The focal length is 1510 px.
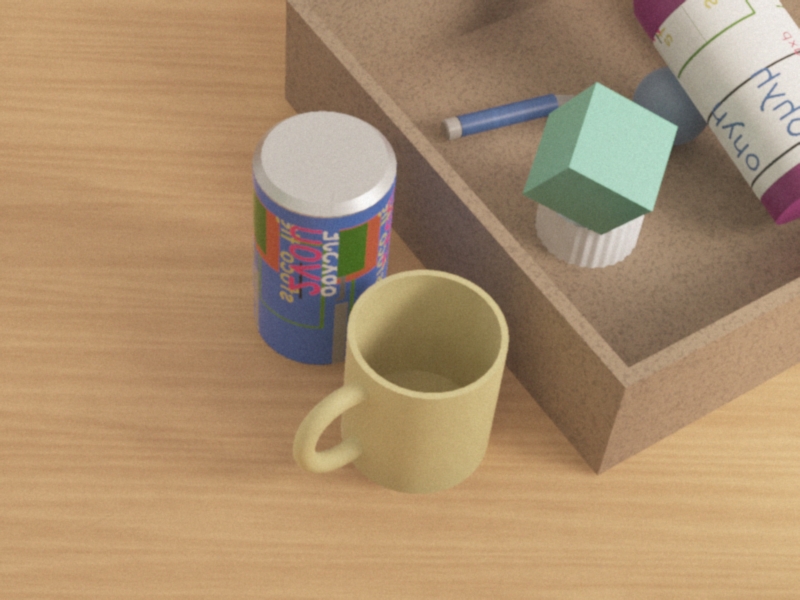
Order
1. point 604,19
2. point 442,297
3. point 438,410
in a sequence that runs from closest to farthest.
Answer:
point 438,410, point 442,297, point 604,19

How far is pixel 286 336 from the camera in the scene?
0.748m

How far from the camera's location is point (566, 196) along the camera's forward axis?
0.762 meters

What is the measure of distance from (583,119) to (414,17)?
7.13 inches

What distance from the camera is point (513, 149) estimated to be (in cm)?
86.7

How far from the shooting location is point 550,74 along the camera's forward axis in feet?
2.978

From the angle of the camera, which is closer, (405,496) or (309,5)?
(405,496)

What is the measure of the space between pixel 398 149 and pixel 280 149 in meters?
0.105

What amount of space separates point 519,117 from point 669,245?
0.117 m

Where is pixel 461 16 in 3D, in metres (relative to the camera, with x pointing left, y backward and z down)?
(-0.037, -0.910, -0.171)

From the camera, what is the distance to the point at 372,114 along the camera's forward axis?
79.0 cm

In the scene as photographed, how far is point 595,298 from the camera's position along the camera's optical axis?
0.802m

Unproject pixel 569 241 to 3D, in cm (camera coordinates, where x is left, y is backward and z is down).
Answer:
(-9.0, -80.5, -3.1)

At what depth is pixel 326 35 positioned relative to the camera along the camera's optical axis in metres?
0.809

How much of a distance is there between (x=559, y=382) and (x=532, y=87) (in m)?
0.237

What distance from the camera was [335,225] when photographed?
67.8 centimetres

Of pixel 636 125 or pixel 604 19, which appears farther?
pixel 604 19
